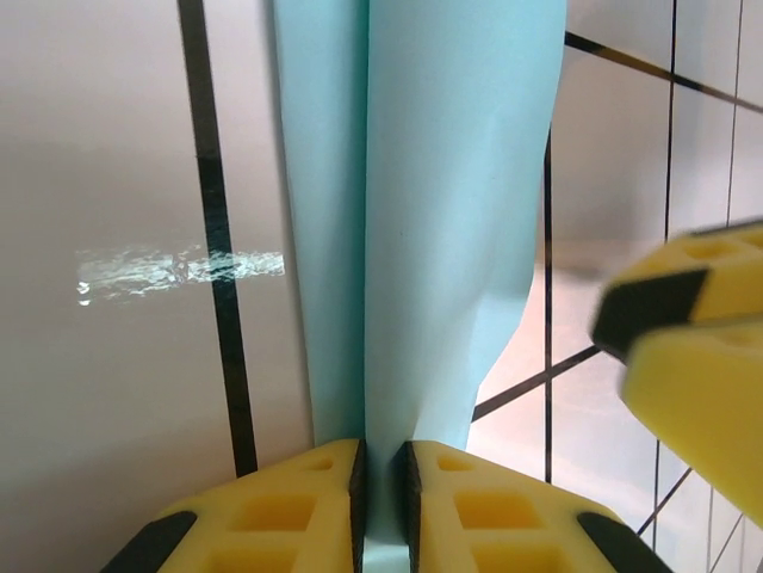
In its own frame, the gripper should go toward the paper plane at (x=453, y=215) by 1 centimeter right and 4 centimeters up.
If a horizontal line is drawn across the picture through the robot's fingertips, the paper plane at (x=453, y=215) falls above it.
